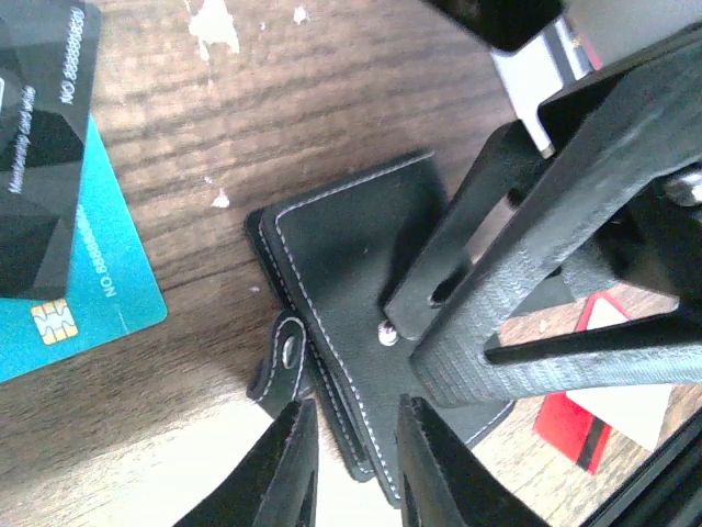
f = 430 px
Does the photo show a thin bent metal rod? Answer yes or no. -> No
card holder visible? Answer yes or no. -> Yes
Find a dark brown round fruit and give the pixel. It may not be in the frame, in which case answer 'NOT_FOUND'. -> NOT_FOUND
The red card — depth in millimeters? It may not be in the frame, in which case answer 'NOT_FOUND'. -> 213 millimetres
Locate a black card and estimate the distance from the camera (millimeters). It may not be in the frame, in which case answer 'NOT_FOUND'. -> column 37, row 142, 116 millimetres
